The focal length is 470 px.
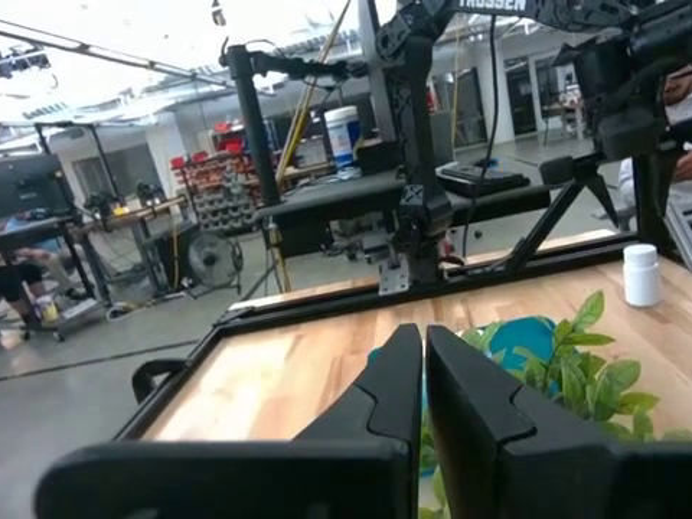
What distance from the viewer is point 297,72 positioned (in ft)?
4.06

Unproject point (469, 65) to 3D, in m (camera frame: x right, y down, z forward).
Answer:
(1.015, -1.592, 3.771)

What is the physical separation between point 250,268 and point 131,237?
3.437 feet

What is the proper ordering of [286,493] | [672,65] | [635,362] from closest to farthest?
1. [286,493]
2. [635,362]
3. [672,65]

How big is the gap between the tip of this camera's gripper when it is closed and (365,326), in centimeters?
62.4

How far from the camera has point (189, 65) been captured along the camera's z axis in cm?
414.6

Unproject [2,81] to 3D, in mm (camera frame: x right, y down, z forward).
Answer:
(-2810, -1459, 4024)

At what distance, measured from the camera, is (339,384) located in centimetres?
59.4

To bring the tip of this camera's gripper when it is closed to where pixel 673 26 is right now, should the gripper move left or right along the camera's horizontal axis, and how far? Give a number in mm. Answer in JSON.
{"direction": "right", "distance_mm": 293}

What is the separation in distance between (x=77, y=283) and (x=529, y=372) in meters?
4.37

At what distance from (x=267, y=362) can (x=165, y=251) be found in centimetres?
347.9

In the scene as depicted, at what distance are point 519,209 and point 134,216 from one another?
139.26 inches

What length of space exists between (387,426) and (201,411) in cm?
61.1

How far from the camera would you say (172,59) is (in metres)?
4.14

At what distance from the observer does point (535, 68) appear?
154.29 inches

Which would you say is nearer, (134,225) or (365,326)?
(365,326)

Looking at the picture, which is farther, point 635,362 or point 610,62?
point 610,62

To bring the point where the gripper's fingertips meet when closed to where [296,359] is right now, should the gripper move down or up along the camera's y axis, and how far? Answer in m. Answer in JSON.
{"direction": "down", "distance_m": 0.126}

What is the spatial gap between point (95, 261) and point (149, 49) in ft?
6.01

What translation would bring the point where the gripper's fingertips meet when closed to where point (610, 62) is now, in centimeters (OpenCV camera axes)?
(25.1, -22.1, 34.7)

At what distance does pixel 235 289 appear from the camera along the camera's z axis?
144.49 inches

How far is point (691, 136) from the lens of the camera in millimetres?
499

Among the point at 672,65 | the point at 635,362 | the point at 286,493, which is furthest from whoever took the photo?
the point at 672,65

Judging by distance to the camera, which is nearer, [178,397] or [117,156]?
[178,397]

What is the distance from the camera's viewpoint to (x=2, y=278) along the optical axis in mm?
3658

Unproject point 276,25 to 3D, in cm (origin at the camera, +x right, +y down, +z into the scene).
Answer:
(-59.0, -199.7, 403.5)

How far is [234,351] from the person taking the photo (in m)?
0.77
